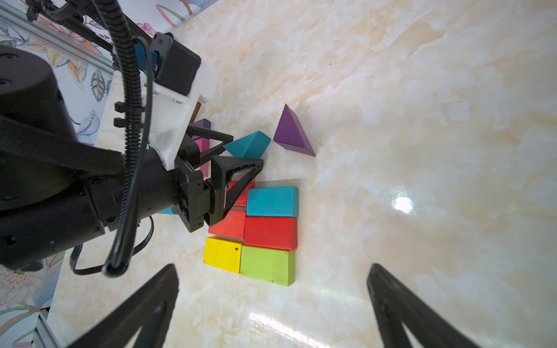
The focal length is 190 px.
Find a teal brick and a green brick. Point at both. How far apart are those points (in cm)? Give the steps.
Teal brick: pixel (271, 202), depth ≈ 21.6 cm
Green brick: pixel (269, 265), depth ≈ 20.1 cm
Difference across the image ≈ 5.8 cm
Depth difference = 21.6 − 20.1 = 1.5 cm
Total distance = √(difference across the image² + depth difference²) = √(5.8² + 1.5²) = 6.0 cm
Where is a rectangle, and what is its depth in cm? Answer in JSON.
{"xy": [267, 232], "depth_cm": 21.1}
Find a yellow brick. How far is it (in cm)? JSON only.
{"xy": [223, 251], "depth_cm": 23.6}
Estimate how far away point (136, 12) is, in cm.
49.9
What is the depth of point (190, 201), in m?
0.16
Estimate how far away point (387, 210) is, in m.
0.17
